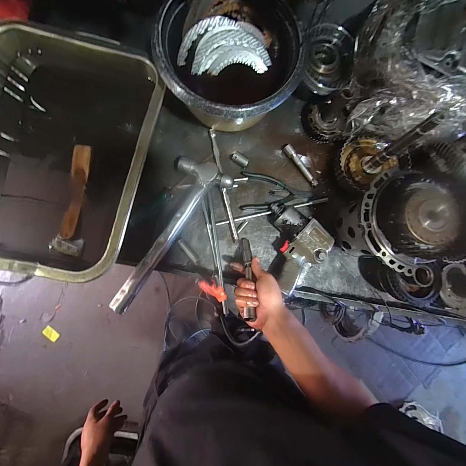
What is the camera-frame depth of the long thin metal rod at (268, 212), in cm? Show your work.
Opposite edges: (215, 224), (327, 197)
True span across the view ≈ 28.4 cm
Apparent span = sqrt((327 - 215)^2 + (224 - 197)^2) = 115 px
Focal length ≈ 220 px
Distance from the camera = focal length * true span / apparent span = 220 * 28.4 / 115 = 54.3 cm
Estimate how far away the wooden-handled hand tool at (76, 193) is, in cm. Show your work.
Opposite edges: (90, 146), (63, 254)
True span across the view ≈ 23.6 cm
Apparent span = sqrt((90 - 63)^2 + (254 - 146)^2) = 111 px
Distance from the camera = focal length * true span / apparent span = 220 * 23.6 / 111 = 46.8 cm
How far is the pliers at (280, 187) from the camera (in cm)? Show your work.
Opposite edges: (241, 172), (310, 195)
True span across the view ≈ 18.2 cm
Apparent span = sqrt((310 - 241)^2 + (195 - 172)^2) = 73 px
Distance from the camera = focal length * true span / apparent span = 220 * 18.2 / 73 = 54.8 cm
